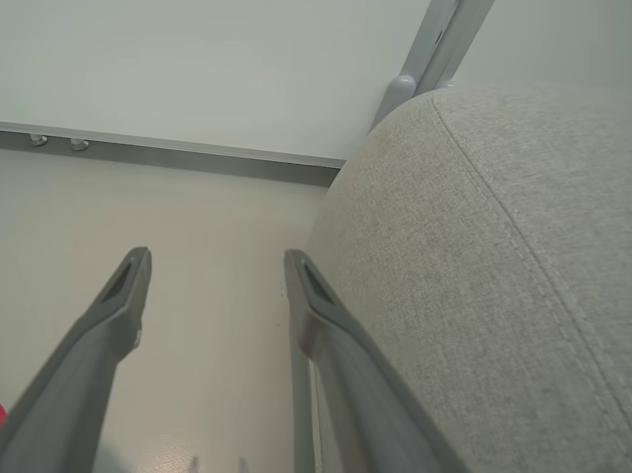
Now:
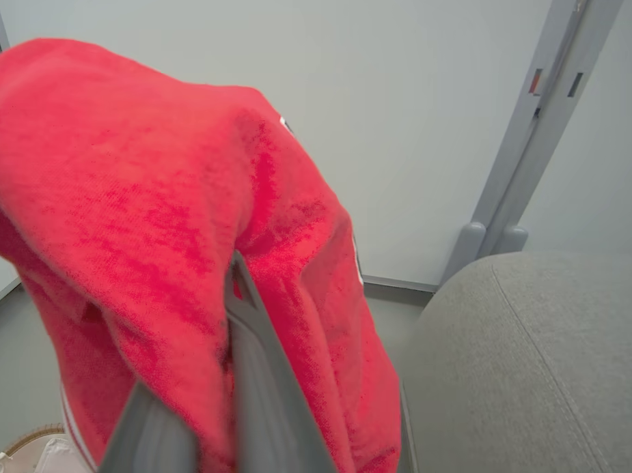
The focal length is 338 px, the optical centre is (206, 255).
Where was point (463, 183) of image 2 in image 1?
[396, 15]
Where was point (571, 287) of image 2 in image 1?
[548, 116]
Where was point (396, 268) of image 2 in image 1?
[309, 140]
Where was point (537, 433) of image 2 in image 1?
[501, 345]
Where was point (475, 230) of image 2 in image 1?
[403, 85]
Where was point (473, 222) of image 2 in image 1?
[402, 76]
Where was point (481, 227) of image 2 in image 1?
[411, 82]
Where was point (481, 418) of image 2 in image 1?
[403, 318]
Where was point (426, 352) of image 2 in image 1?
[332, 231]
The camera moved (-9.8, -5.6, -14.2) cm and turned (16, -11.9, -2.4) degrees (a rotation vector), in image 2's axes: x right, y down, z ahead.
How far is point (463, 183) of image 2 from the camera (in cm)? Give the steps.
Same point in image 1: (396, 15)
Lens distortion: too large to triangulate
Estimated depth ≈ 59.3 cm
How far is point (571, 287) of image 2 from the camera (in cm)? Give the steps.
Same point in image 1: (548, 116)
Lens distortion: too large to triangulate
Estimated depth ≈ 30.5 cm
